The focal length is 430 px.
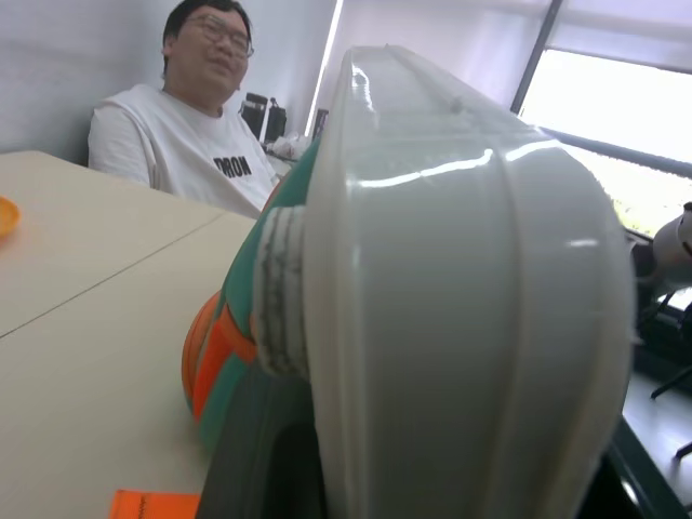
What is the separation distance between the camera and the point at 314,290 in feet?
0.180

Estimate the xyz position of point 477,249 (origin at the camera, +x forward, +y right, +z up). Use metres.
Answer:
(0.053, 0.016, 0.001)

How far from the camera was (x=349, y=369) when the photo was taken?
0.171 ft

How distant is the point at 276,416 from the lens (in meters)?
0.062

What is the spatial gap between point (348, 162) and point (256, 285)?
0.070ft

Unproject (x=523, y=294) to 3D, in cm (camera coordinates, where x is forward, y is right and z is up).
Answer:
(5.2, 2.2, -0.4)

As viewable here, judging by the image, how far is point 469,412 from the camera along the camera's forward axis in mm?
53

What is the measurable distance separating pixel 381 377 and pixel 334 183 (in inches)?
1.03

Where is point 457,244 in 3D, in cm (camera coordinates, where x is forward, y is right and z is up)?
(5.3, 1.4, 0.2)

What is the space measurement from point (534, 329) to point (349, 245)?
0.025 metres

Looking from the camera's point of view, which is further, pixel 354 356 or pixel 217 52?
pixel 217 52

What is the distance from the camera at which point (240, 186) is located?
1.086 meters

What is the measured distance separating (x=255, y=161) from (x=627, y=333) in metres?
1.195

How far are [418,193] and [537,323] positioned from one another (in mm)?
22

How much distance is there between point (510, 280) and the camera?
0.170 ft

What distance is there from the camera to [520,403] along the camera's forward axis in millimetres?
53

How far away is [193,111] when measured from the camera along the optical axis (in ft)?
3.266

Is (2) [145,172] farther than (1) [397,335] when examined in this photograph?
Yes

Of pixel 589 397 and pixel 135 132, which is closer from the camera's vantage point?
pixel 589 397

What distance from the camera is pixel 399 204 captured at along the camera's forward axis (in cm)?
5.5

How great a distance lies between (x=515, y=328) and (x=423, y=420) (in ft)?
0.052
